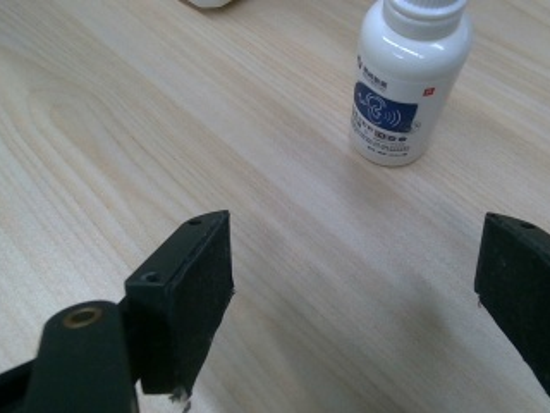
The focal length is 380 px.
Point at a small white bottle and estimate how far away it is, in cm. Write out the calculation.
Pixel: (406, 81)
Edges: (356, 76), (452, 86)
Apparent size = sqrt((452 - 356)**2 + (86 - 76)**2) = 97 px
Physical size ~ 2.7 cm
Distance = focal length * physical size / apparent size = 380 * 2.7 / 97 = 10.6 cm
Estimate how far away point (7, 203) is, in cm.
13.3
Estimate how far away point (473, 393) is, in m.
0.109
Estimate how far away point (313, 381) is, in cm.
11.0
